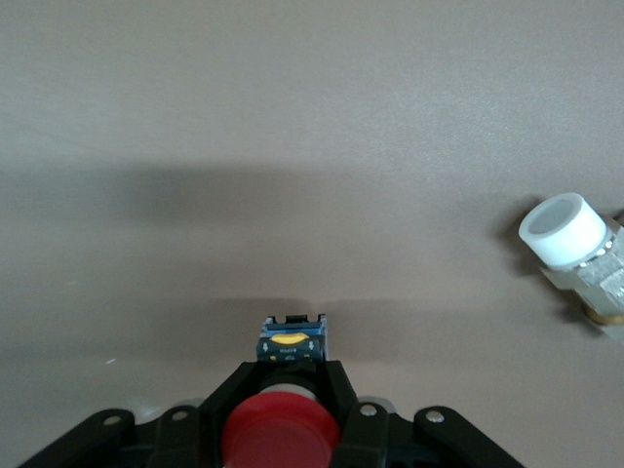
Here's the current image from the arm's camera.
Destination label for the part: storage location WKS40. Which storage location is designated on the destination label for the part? The designated storage location is WKS40.
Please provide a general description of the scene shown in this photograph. The photograph shows a plain greyish surface viewed from a gripper-mounted camera. Black gripper parts with a rounded red piece and a small blue and dark component with a yellow mark appear at the bottom edge. A metallic object with a white cylindrical end lies at the right edge, partly outside the frame.
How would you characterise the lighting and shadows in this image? The lighting is soft and rather dim, with diffuse shadows cast across the surface.
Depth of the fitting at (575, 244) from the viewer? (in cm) 17.6 cm
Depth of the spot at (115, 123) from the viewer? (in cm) 19.4 cm
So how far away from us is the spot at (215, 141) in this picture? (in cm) 19.7 cm
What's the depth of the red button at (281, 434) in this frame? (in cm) 10.8 cm
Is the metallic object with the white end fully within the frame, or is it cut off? It is cut off by the right edge of the frame.
